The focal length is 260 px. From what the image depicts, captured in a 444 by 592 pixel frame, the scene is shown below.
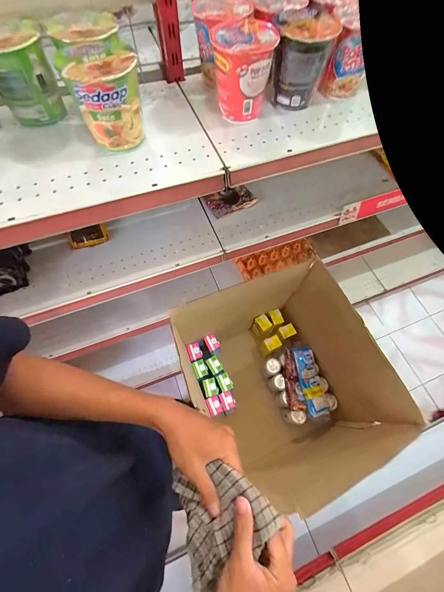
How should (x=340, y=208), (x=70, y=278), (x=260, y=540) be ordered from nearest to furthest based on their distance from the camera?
(x=260, y=540), (x=70, y=278), (x=340, y=208)

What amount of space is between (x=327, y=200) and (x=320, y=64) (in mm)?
367

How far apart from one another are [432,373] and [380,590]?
1034 mm

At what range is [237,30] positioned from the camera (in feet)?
1.355

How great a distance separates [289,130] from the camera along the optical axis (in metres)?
0.487

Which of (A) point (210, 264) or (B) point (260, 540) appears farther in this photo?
(A) point (210, 264)

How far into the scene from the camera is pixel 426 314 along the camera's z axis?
59.29 inches

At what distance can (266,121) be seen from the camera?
0.494 metres

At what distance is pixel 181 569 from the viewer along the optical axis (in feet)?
3.081

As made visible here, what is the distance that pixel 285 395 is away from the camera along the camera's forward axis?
31.37 inches

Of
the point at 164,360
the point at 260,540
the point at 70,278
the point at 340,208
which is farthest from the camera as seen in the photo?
the point at 164,360

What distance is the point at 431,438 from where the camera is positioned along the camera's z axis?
3.796 ft

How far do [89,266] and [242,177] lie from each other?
0.411 metres

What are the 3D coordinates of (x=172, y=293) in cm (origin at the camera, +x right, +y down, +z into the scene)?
(-15.8, -0.5, 84.3)

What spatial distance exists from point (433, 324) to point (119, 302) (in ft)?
5.522

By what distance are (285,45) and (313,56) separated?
0.159 feet

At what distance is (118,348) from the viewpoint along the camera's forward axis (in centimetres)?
117.3

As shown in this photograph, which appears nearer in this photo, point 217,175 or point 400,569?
point 217,175

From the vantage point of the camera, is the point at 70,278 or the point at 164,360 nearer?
the point at 70,278

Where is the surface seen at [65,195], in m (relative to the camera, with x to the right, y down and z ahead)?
(-0.240, -0.153, 0.409)

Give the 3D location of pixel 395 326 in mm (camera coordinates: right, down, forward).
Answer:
(1001, 179, 1483)

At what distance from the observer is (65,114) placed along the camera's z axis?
49.1 cm

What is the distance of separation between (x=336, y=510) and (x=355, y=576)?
1.245 ft
